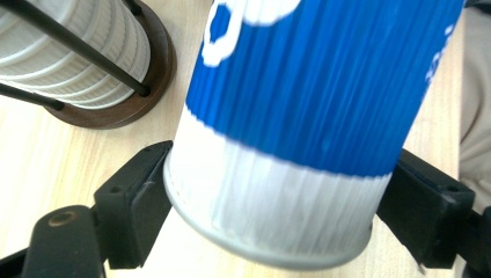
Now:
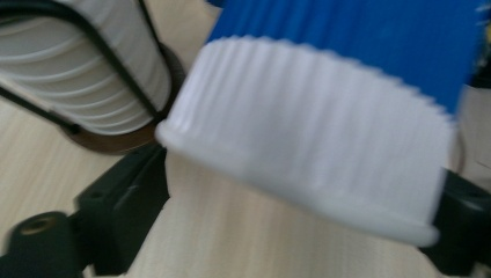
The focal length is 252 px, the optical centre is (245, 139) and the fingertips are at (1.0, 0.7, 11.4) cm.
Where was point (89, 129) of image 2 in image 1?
[72, 104]
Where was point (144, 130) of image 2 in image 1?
[128, 101]
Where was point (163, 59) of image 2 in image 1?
[142, 21]
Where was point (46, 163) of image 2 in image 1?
[39, 141]
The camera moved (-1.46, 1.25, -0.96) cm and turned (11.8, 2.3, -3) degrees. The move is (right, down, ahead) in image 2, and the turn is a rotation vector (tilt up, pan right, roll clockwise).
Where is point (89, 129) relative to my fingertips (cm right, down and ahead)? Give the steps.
Match in image 1: (72, 104)
Lens distortion: small
Corrected for the turn = (72, 104) rotated by (-11.8, -2.3, 3) degrees = (59, 146)
Shift in x = 59 - 89 = -30 px
Pixels from centre = 59 - 245 = -186 px
Depth = (focal length · move right - pixels from centre · move ahead) / shift = (252 · (-1.46) - (-186) · (-0.96)) / (-30) = (-367.92 - 178.56) / (-30) = -546.48 / (-30) = 18.2 cm
Right of the camera = (x - centre x) · depth / focal length = (89 - 245) · 18.2 / 252 = -11.3 cm
Down from the camera = (y - centre y) · depth / focal length = (129 - 139) · 18.2 / 252 = -0.7 cm
Offset = (right, down, depth) - fingertips = (-11.3, -0.7, 18.2) - (1.0, 0.7, 11.4) = (-12.3, -1.4, 6.8) cm
Would closing now pinch that exact spot? no
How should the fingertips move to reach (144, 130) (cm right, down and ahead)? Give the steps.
Match in image 1: (128, 101)
Lens distortion: small
Corrected for the turn = (128, 101) rotated by (-11.8, -2.3, 3) degrees = (118, 147)
Shift in x = 118 - 144 = -26 px
Pixels from centre = 118 - 245 = -127 px
Depth = (focal length · move right - pixels from centre · move ahead) / shift = (252 · (-1.46) - (-127) · (-0.96)) / (-26) = (-367.92 - 121.92) / (-26) = -489.84 / (-26) = 18.8 cm
Right of the camera = (x - centre x) · depth / focal length = (144 - 245) · 18.8 / 252 = -7.5 cm
Down from the camera = (y - centre y) · depth / focal length = (130 - 139) · 18.8 / 252 = -0.7 cm
Offset = (right, down, depth) - fingertips = (-7.5, -0.7, 18.8) - (1.0, 0.7, 11.4) = (-8.5, -1.4, 7.4) cm
Would closing now pinch that exact spot? no
